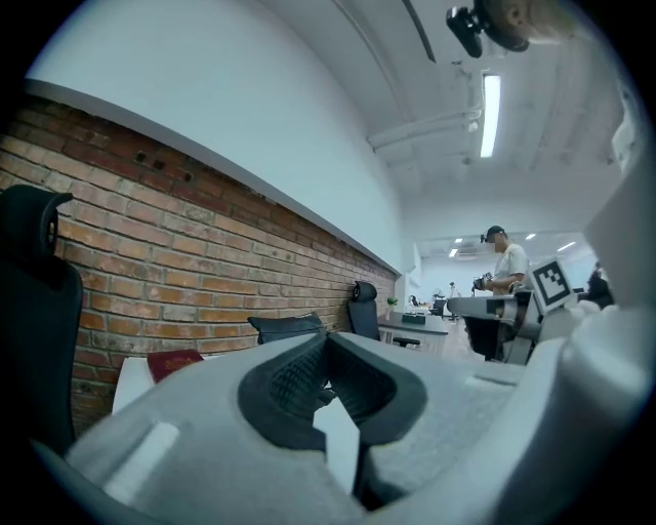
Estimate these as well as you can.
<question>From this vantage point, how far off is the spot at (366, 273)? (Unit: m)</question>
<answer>1.581 m.</answer>
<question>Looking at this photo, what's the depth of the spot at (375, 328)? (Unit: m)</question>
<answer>1.284 m.</answer>
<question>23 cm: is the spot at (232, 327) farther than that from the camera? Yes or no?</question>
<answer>Yes.</answer>
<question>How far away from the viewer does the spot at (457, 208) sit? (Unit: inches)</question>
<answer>88.3 in.</answer>
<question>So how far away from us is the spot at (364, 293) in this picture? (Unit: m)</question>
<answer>1.193 m.</answer>
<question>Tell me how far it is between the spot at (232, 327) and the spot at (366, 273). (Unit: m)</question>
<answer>1.321 m.</answer>
